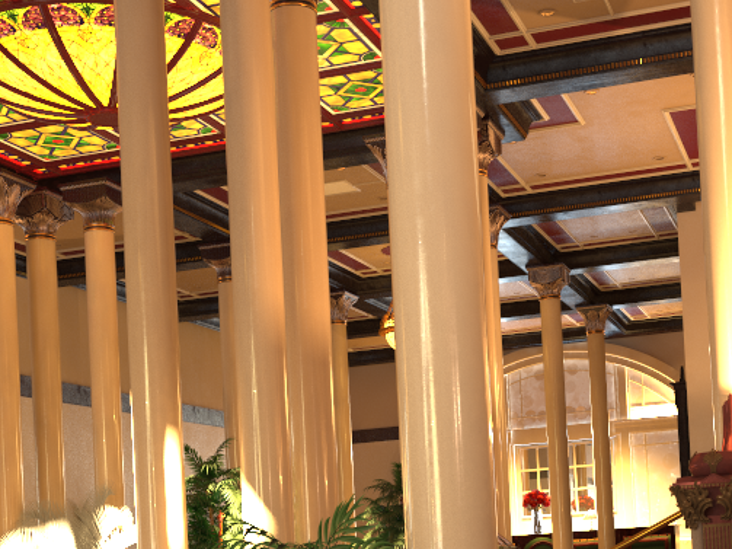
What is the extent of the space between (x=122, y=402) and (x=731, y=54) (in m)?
16.2

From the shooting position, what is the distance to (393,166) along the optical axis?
4.96 m

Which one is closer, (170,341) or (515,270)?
(170,341)

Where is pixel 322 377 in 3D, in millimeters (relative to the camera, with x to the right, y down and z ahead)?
(-314, 775, 9581)

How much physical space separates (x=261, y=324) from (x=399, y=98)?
410 centimetres

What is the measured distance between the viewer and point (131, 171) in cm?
942

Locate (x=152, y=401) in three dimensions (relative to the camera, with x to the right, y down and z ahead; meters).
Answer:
(-1.48, 0.90, 9.05)

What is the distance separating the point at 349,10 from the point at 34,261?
20.0ft

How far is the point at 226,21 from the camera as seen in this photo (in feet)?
30.7

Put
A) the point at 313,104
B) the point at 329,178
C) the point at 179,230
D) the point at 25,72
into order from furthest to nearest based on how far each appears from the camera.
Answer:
the point at 179,230 → the point at 329,178 → the point at 25,72 → the point at 313,104

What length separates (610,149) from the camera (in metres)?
16.7

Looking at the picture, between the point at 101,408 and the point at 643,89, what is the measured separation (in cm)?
738

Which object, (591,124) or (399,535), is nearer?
(399,535)

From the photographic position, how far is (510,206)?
737 inches

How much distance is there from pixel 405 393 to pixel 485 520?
22.3 inches

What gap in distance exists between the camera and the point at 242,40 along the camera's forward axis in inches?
366

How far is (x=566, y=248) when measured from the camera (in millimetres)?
21961

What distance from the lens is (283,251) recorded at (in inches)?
388

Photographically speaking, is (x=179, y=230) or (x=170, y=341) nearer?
(x=170, y=341)

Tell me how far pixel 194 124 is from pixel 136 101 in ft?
18.9

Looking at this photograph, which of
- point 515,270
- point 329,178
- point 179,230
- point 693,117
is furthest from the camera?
point 515,270

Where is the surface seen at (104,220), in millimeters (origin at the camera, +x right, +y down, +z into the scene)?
(-3166, -594, 16246)

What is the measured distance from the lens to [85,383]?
72.7ft
